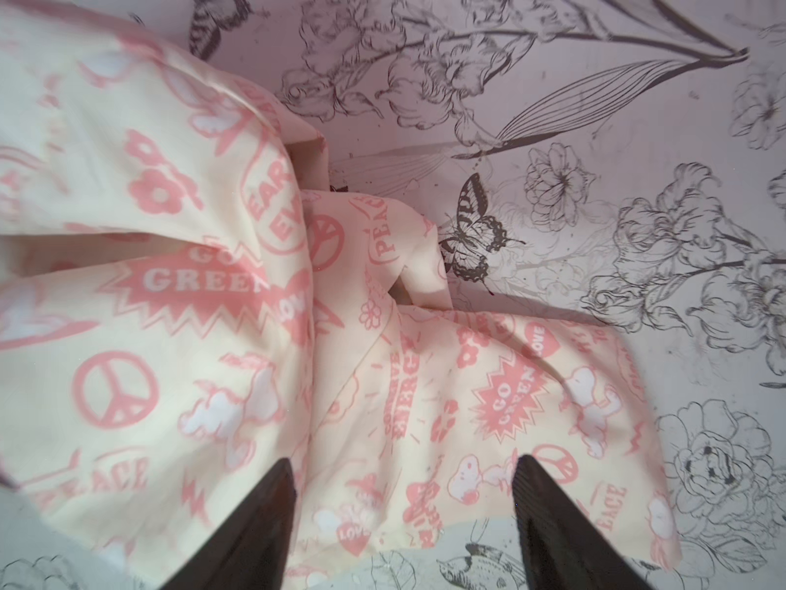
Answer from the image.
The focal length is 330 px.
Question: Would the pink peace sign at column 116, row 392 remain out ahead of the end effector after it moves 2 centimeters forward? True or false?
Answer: True.

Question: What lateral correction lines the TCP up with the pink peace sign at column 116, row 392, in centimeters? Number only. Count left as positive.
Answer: 11.7

